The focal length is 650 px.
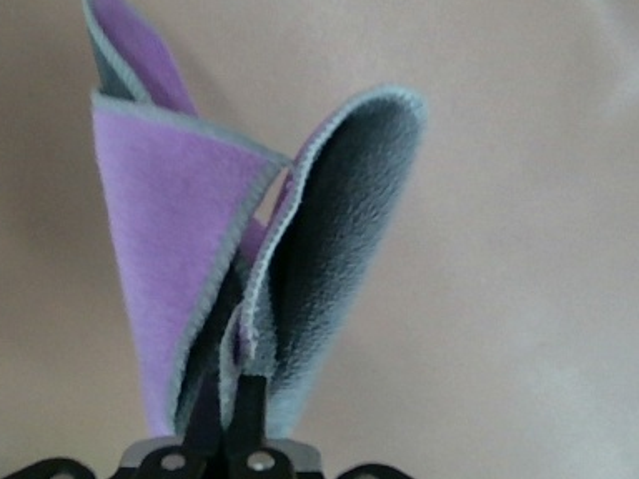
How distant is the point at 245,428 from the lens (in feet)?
0.45

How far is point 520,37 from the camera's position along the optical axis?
0.52 metres

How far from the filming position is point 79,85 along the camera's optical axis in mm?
451

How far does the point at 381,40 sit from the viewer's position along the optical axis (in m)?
0.49

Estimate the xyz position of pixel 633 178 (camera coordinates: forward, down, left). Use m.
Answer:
(0.657, -0.061, -0.310)

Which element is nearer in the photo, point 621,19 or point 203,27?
point 203,27

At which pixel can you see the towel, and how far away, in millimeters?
(177, 220), 163 millimeters

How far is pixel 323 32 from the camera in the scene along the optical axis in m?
0.48

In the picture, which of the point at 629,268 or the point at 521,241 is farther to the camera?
the point at 629,268

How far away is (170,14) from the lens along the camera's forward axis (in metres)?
0.44

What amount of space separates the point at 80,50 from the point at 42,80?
3.6cm

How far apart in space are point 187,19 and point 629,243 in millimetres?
532

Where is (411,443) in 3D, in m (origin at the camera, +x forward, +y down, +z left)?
(0.839, 0.255, -0.114)

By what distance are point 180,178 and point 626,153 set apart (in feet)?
1.90

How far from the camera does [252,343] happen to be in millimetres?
166

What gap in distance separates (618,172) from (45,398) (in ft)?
1.98

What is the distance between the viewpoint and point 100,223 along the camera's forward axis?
1.721 ft
